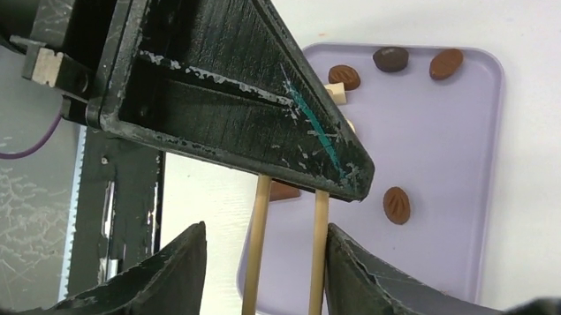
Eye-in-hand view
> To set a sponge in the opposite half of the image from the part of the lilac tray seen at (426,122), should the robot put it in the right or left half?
Left.
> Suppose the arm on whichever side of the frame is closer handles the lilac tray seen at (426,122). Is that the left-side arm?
No.
